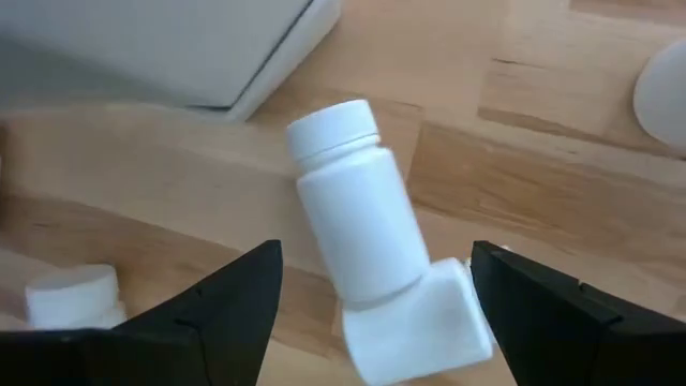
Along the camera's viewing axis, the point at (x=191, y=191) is 18 centimeters out.
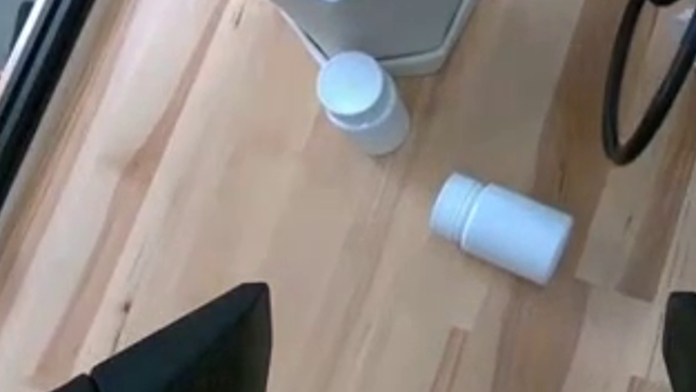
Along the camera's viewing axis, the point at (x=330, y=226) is 44 centimeters out.
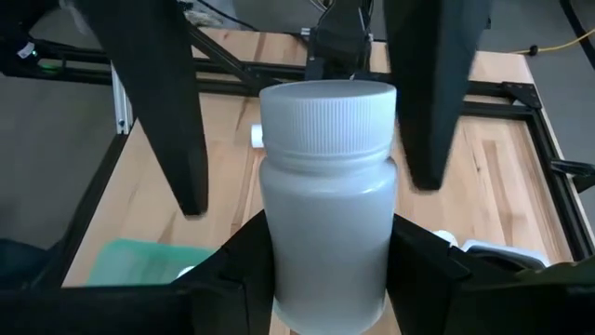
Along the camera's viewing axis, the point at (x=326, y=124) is 7 centimeters out.
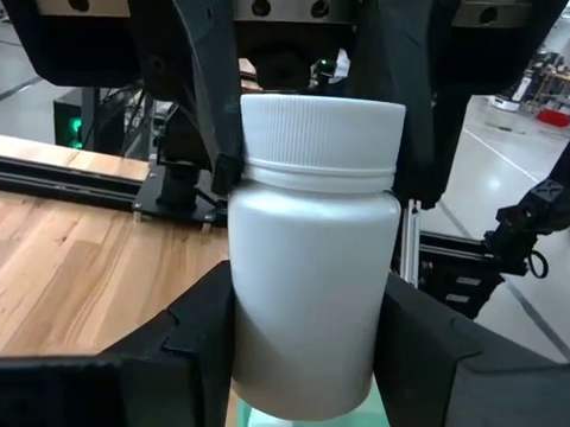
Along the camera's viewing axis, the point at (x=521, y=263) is 74 centimeters out.
